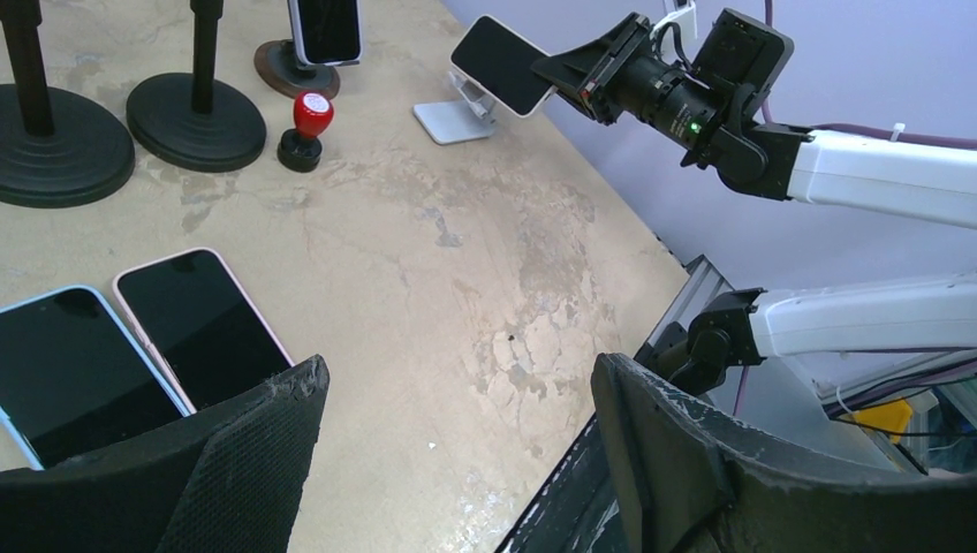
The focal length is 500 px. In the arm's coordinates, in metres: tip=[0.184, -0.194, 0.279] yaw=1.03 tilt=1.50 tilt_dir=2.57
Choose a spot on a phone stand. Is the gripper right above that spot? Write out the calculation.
Phone stand: at (66, 141)
Going straight down, the gripper lands at: (292, 530)
Error right in the image ~ -0.233 m
Error up in the image ~ 0.240 m
Image right, in the arm's axes = (cos(yaw), sin(yaw)) = (cos(1.03), sin(1.03)) = (0.515, 0.857)
Image up, in the arm's axes = (-sin(yaw), cos(yaw)) = (-0.857, 0.515)
Move = error right * image right + error up * image up = -0.233 * (0.515, 0.857) + 0.240 * (-0.857, 0.515) = (-0.326, -0.076) m
New position = tip + move = (0.184, -0.194) + (-0.326, -0.076) = (-0.142, -0.270) m
Distance to move = sqrt((-0.326)**2 + (-0.076)**2) = 0.335 m
Lined up (within 0.02 m)? 0.335 >= 0.02, so no
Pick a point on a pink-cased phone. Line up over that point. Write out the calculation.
Pink-cased phone: at (123, 304)
Going straight down, the gripper lands at: (292, 530)
Error right in the image ~ -0.149 m
Error up in the image ~ 0.124 m
Image right, in the arm's axes = (cos(yaw), sin(yaw)) = (cos(1.03), sin(1.03)) = (0.515, 0.857)
Image up, in the arm's axes = (-sin(yaw), cos(yaw)) = (-0.857, 0.515)
Move = error right * image right + error up * image up = -0.149 * (0.515, 0.857) + 0.124 * (-0.857, 0.515) = (-0.183, -0.064) m
New position = tip + move = (0.184, -0.194) + (-0.183, -0.064) = (0.001, -0.258) m
Distance to move = sqrt((-0.183)**2 + (-0.064)**2) = 0.194 m
Lined up before the move (within 0.02 m)? 0.194 >= 0.02, so no
